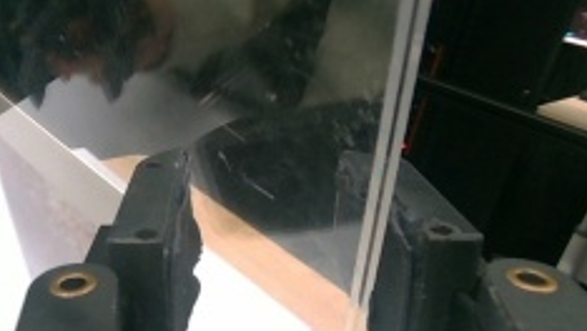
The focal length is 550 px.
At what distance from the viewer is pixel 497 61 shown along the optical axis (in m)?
1.915

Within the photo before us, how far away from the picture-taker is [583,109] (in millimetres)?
1263

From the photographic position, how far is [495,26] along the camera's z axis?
1.913 meters

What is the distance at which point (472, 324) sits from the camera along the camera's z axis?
76 millimetres

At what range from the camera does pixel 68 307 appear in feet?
0.199

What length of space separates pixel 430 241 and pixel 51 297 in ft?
0.161

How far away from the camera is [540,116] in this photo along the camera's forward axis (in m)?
1.056

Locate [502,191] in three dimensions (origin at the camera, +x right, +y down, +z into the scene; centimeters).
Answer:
(63.4, 8.0, 177.7)

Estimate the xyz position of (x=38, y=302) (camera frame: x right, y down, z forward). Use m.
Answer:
(-0.030, 0.016, 0.061)

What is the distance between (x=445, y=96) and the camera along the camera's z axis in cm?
113.8

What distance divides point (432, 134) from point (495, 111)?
3.145ft

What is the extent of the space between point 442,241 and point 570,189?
79.17 inches

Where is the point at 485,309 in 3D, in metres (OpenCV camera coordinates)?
(0.024, 0.018, 0.073)

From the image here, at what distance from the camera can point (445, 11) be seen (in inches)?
79.14

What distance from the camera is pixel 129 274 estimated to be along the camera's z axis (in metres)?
0.071
